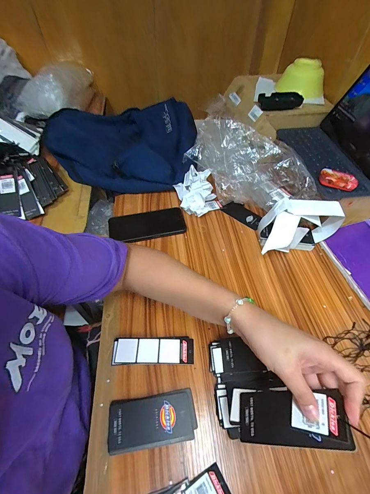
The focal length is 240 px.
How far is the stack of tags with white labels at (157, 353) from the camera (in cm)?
37.2
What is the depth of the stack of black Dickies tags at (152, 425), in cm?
32.1
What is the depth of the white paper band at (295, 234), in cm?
49.6
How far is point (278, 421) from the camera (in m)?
0.25
